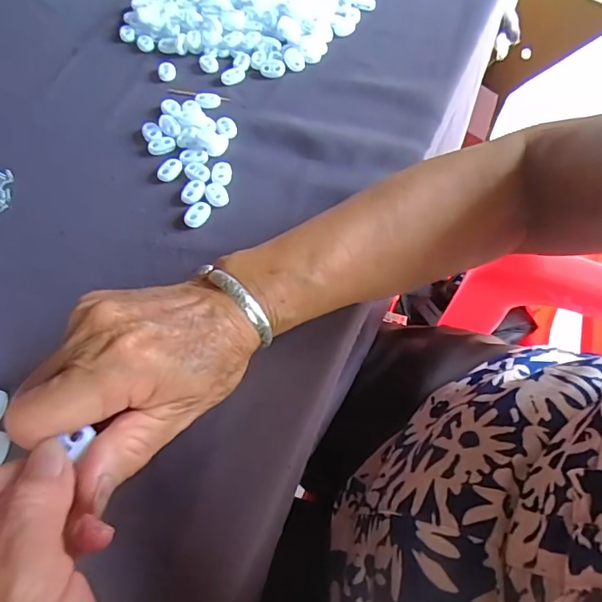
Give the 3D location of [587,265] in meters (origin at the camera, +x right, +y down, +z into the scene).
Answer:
(0.203, -0.025, 0.336)

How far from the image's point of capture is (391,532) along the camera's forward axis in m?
0.25

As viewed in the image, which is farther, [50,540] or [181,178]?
[181,178]

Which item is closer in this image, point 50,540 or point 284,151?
point 50,540

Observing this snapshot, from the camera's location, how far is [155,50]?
18.33 inches

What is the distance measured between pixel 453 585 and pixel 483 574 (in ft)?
0.05

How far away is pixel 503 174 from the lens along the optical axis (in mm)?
288

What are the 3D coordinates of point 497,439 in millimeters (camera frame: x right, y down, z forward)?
(104, 73, 251)

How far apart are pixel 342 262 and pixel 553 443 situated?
0.14 meters

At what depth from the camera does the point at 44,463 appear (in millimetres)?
173

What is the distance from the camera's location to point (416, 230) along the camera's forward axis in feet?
0.93

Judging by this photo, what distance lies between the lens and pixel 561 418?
25.2 centimetres

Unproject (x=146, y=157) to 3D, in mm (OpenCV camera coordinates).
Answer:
(-128, -118, 391)

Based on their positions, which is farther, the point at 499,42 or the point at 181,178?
the point at 499,42

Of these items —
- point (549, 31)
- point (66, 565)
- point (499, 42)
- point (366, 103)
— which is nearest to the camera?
point (66, 565)

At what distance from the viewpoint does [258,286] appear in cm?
25.2

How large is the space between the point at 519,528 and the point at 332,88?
1.224 ft

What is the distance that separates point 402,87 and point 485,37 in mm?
133

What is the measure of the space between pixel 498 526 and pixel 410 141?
0.950ft

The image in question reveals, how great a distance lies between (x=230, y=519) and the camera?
0.832 ft

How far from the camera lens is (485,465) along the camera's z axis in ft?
0.79

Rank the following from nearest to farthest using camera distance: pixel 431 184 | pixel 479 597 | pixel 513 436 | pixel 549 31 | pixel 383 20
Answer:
pixel 479 597 < pixel 513 436 < pixel 431 184 < pixel 383 20 < pixel 549 31
